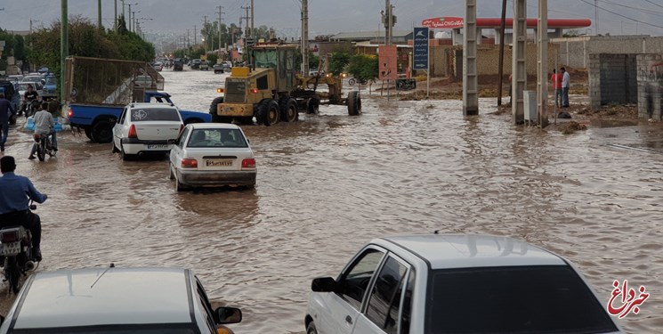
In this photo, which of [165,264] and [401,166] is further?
[401,166]

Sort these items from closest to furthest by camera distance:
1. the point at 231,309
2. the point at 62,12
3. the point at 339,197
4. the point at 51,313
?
the point at 51,313
the point at 231,309
the point at 339,197
the point at 62,12

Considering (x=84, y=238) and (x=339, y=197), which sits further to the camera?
(x=339, y=197)

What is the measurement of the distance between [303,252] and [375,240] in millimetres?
6783

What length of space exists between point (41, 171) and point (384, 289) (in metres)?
18.6

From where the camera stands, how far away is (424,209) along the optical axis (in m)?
17.4

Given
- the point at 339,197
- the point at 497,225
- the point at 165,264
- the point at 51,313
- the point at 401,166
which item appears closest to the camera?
the point at 51,313

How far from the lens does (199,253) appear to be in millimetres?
13727

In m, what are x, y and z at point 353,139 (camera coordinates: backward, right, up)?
(-31.75, 0.68, 0.85)

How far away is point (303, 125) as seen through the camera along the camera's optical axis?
126 ft

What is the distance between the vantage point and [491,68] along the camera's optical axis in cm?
7100

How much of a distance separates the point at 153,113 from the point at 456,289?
20.3 m

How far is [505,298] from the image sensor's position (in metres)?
5.80

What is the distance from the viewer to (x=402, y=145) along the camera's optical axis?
2958 cm

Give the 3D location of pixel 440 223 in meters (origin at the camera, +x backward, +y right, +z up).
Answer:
(-15.95, 1.69, -0.87)

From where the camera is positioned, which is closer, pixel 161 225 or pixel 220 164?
pixel 161 225

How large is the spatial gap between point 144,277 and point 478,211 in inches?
464

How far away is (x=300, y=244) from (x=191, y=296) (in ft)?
29.4

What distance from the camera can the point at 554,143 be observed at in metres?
28.7

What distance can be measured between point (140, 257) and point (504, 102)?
129 feet

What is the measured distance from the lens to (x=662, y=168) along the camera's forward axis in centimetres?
2217

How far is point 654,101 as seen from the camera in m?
34.0

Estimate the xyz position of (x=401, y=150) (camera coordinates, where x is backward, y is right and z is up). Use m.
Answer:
(-27.98, 1.90, 0.43)
